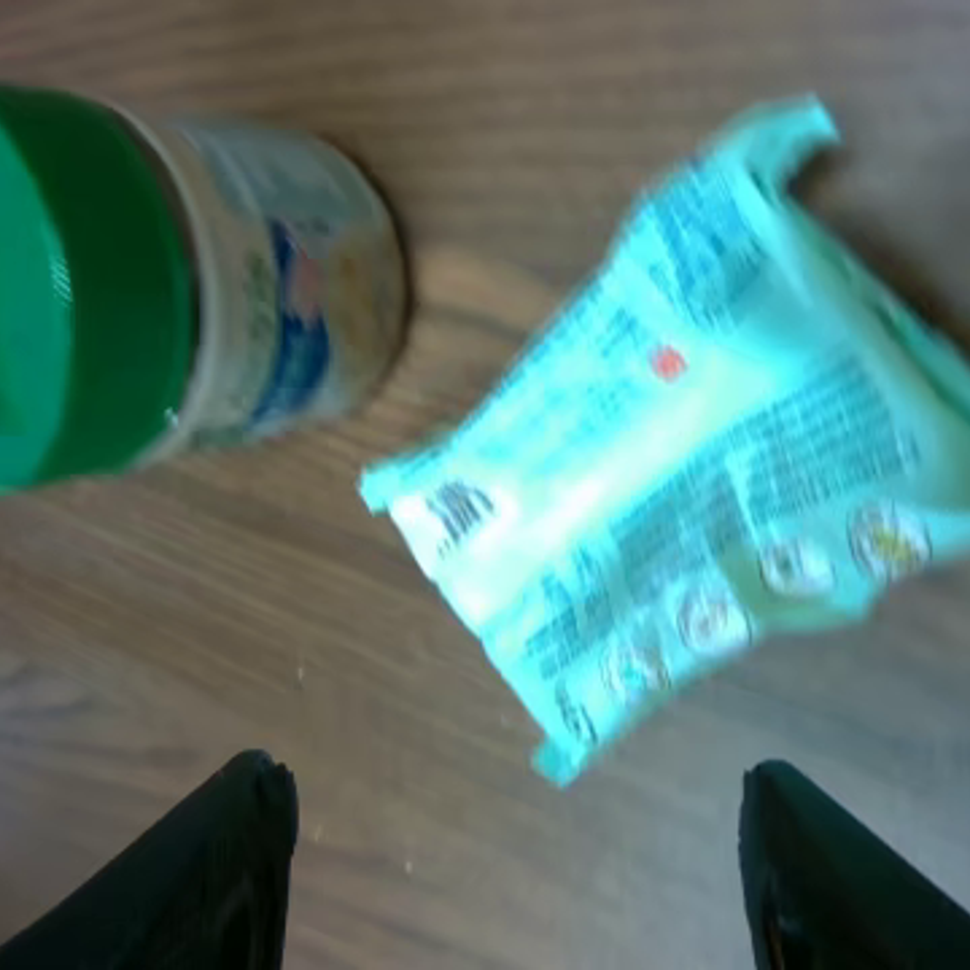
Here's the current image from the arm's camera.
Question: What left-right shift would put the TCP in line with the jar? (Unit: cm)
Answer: 6.4 to the left

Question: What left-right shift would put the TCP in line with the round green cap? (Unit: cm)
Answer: 8.0 to the left

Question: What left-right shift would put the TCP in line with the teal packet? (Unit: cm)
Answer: 3.2 to the right

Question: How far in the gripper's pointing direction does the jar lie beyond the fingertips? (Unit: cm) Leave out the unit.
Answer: 6.1

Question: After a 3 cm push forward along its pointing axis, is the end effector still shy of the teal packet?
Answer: yep

